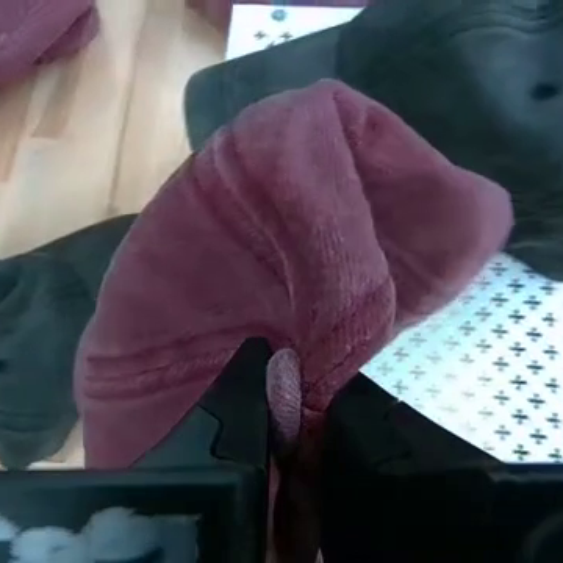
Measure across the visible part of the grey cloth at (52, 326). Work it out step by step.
Real size: about 13.6 cm
Endpoints: (34, 249), (75, 422)
Size in pixels = sqrt((75 - 34)^2 + (422 - 249)^2) = 178 px
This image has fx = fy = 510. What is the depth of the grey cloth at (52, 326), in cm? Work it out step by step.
Depth = focal length * real size / size in pixels = 510 * 13.6 / 178 = 39.0 cm
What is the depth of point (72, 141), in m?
0.477
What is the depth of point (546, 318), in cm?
24.8
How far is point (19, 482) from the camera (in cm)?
3.5
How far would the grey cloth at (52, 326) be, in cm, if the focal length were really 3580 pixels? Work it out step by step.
Depth = focal length * real size / size in pixels = 3580 * 13.6 / 178 = 273.5 cm
